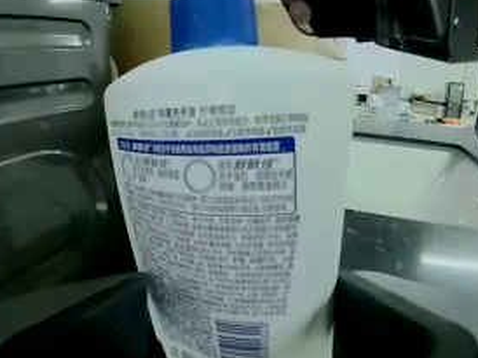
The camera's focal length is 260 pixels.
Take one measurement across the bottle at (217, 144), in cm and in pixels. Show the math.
Physical span ≈ 6.6 cm
Opposite edges: (110, 135), (347, 155)
Span in the image = √((347 - 110)² + (155 - 135)²) = 238 px
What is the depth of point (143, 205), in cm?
7.3
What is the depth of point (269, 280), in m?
0.066
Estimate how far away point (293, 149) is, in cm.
6.0
